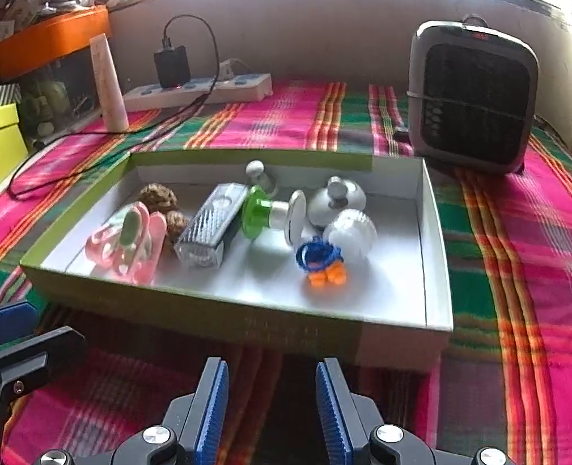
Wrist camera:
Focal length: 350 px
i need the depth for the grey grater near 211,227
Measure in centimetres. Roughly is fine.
about 20 centimetres

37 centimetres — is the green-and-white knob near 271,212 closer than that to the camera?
yes

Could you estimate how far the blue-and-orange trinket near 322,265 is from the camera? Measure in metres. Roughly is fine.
about 0.18 metres

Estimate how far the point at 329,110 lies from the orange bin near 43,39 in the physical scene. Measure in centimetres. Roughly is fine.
about 48 centimetres

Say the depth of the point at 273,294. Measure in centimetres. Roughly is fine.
about 19 centimetres

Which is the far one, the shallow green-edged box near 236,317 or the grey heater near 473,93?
the grey heater

